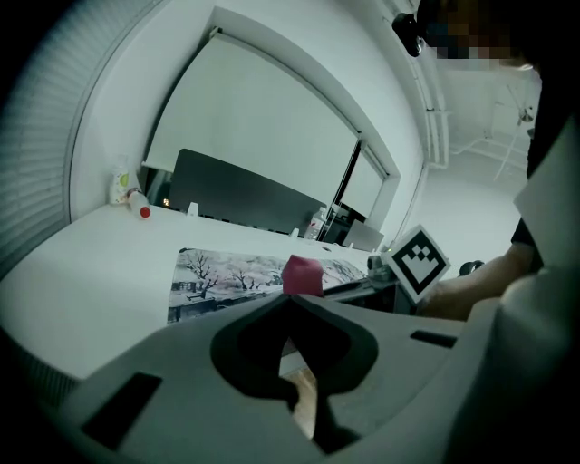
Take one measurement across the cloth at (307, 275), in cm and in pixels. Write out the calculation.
Physical span ≈ 5.9 cm
Edge pixels: (282, 274), (322, 276)
Apparent span = √((322 − 282)² + (276 − 274)²) = 40 px
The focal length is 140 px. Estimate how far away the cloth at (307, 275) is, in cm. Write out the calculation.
Depth = focal length × physical span ÷ apparent span = 140 × 5.9 ÷ 40 = 20.6 cm
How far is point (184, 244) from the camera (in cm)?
32.2
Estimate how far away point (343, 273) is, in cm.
57.7
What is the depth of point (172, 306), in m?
0.162
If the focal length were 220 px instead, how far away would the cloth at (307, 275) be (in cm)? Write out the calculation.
Depth = focal length × physical span ÷ apparent span = 220 × 5.9 ÷ 40 = 32.5 cm
